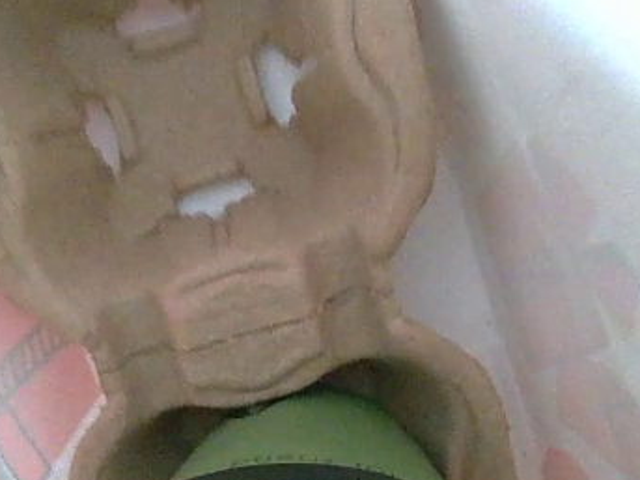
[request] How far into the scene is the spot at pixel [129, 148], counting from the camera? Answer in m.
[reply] 0.211 m
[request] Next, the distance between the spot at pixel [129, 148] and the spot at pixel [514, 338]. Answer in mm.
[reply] 127 mm
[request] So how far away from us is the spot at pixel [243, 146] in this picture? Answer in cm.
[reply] 21.2 cm
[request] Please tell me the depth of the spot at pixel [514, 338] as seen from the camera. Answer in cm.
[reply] 22.2 cm
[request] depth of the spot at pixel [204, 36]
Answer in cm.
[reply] 20.9 cm
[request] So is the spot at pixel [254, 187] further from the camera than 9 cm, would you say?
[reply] yep
